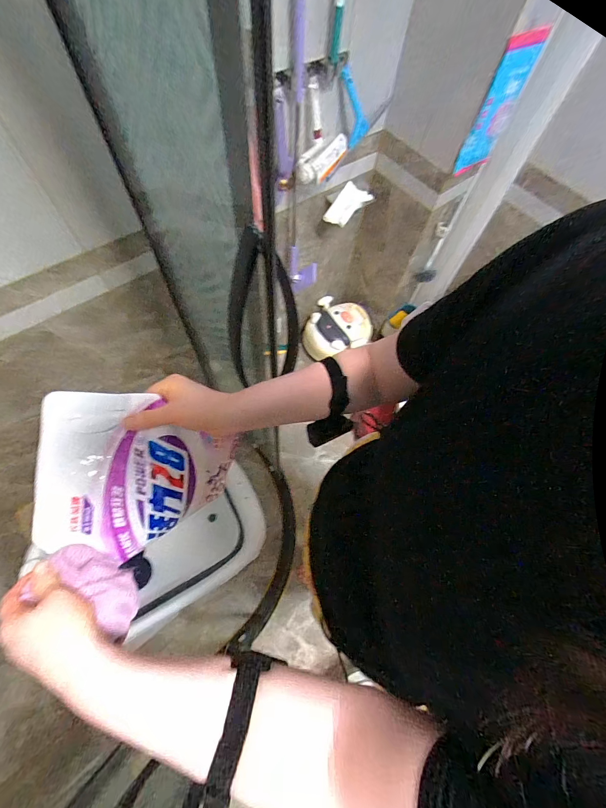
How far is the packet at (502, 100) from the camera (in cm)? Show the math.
Edges: (534, 28), (460, 175)
True size ≈ 42.4 cm
Size in pixels = √((534 - 460)² + (175 - 28)²) = 165 px
Focal length ≈ 320 px
Depth = focal length × true size / size in pixels = 320 × 42.4 / 165 = 82.2 cm
